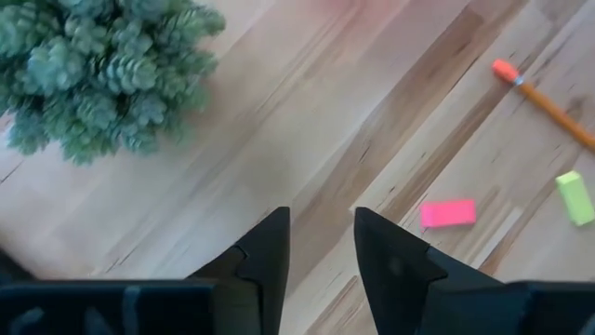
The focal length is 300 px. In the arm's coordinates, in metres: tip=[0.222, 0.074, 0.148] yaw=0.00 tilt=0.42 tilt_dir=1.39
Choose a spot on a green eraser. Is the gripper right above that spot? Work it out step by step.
Green eraser: pixel (571, 184)
Spot straight below the gripper: (297, 203)
Gap right in the image ≈ 0.269 m
Gap up in the image ≈ 0.017 m
Image right, in the arm's axes = (cos(yaw), sin(yaw)) = (cos(0.00), sin(0.00)) = (1.000, 0.000)
Image up, in the arm's axes = (-sin(yaw), cos(yaw)) = (0.000, 1.000)
Move = gap right × image right + gap up × image up = 0.269 × (1.000, 0.000) + 0.017 × (0.000, 1.000) = (0.269, 0.017) m
Goal = tip + move = (0.222, 0.074) + (0.269, 0.017) = (0.491, 0.091) m
Distance to move = √(0.269² + 0.017²) = 0.270 m
Lined up (within 0.02 m)? 0.270 ≥ 0.02, so no
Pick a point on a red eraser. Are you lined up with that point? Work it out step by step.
Red eraser: pixel (444, 213)
Spot straight below the gripper: (297, 203)
Gap right in the image ≈ 0.140 m
Gap up in the image ≈ -0.011 m
Image right, in the arm's axes = (cos(yaw), sin(yaw)) = (cos(0.00), sin(0.00)) = (1.000, 0.000)
Image up, in the arm's axes = (-sin(yaw), cos(yaw)) = (0.000, 1.000)
Move = gap right × image right + gap up × image up = 0.140 × (1.000, 0.000) + (-0.011) × (0.000, 1.000) = (0.140, -0.011) m
Goal = tip + move = (0.222, 0.074) + (0.140, -0.011) = (0.362, 0.063) m
Distance to move = √(0.140² + (-0.011)²) = 0.140 m
Lined up (within 0.02 m)? 0.140 ≥ 0.02, so no
